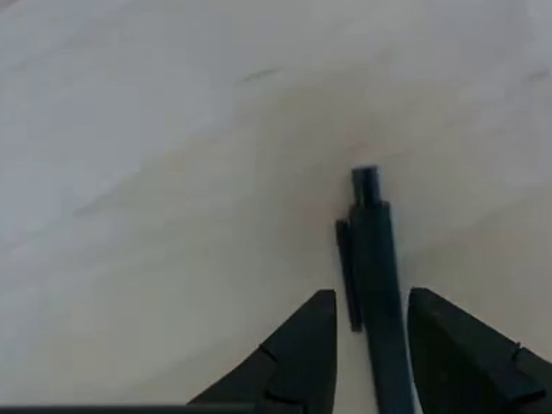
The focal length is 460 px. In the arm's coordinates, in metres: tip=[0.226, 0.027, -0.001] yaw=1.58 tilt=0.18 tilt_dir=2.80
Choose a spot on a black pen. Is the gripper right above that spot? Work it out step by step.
Black pen: pixel (364, 216)
Spot straight below the gripper: (365, 304)
Error right in the picture: about -0.001 m
Error up in the picture: about 0.022 m
Picture right, in the arm's axes = (cos(yaw), sin(yaw)) = (cos(1.58), sin(1.58)) = (-0.009, 1.000)
Picture up, in the arm's axes = (-sin(yaw), cos(yaw)) = (-1.000, -0.009)
Move = error right * picture right + error up * picture up = -0.001 * (-0.009, 1.000) + 0.022 * (-1.000, -0.009) = (-0.022, -0.001) m
Target = tip + move = (0.226, 0.027) + (-0.022, -0.001) = (0.204, 0.026) m
Length of the move = sqrt((-0.022)^2 + (-0.001)^2) = 0.022 m
Lined up (within 0.02 m)? 0.022 >= 0.02, so no
